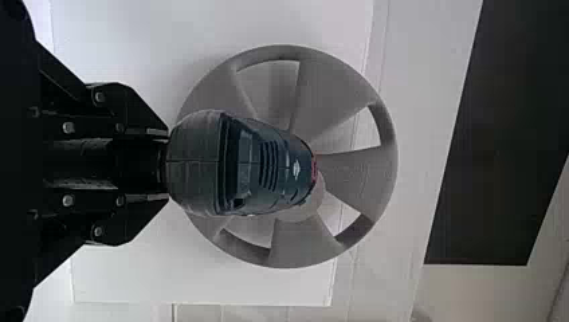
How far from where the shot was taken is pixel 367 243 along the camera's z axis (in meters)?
1.14

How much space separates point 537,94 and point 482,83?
0.25 metres

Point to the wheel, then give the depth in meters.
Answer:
[363,172], 0.353 meters

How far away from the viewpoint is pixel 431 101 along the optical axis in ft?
3.42

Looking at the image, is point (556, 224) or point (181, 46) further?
point (556, 224)

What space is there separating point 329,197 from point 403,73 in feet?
2.58

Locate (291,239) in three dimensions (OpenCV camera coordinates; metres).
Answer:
(0.010, 0.099, 0.374)

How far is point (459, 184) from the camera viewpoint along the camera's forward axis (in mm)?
1209

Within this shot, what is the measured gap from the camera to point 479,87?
109.4 cm

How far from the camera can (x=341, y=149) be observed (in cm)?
41.7

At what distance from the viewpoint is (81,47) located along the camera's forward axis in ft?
1.19

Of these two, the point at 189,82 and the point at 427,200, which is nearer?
the point at 189,82

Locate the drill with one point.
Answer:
[255, 164]

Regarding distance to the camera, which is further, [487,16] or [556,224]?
[556,224]

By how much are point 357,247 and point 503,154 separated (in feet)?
2.38

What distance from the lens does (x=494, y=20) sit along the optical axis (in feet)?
3.39

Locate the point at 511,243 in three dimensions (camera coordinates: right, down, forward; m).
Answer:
(1.054, 0.372, 1.326)

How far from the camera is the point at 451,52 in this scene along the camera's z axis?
39.88 inches

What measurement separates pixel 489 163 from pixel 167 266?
4.230 feet
